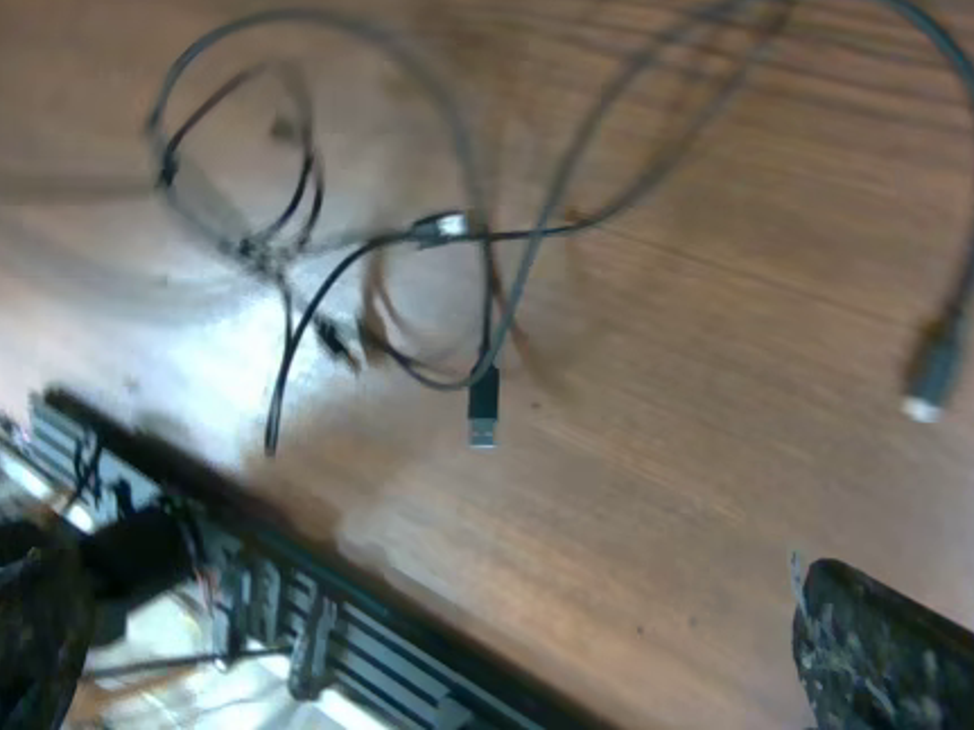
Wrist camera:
Q1. how far forward along the tool axis is the small plug at <484, 394> relative to the finger tips
Measure in centimetres.
A1. Roughly 25.6 cm.

Q2. If you want to line up with the small plug at <484, 394>, is it a left or a right move?
A2. My answer: right.

